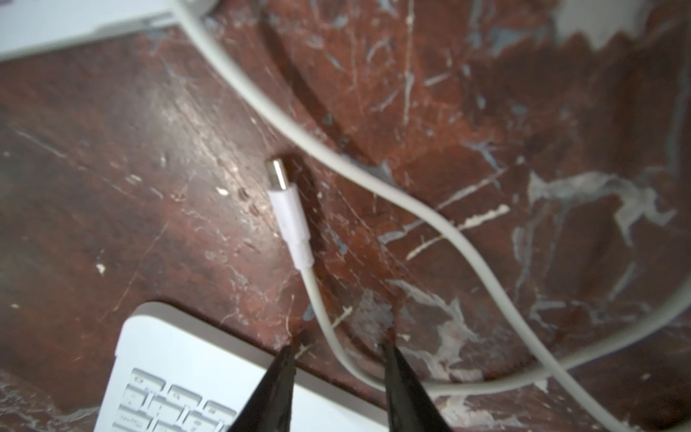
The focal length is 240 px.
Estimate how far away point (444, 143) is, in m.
0.064
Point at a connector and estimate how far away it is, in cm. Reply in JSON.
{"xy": [284, 197], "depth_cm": 6.6}
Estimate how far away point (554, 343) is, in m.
0.090
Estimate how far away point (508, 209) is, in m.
0.070
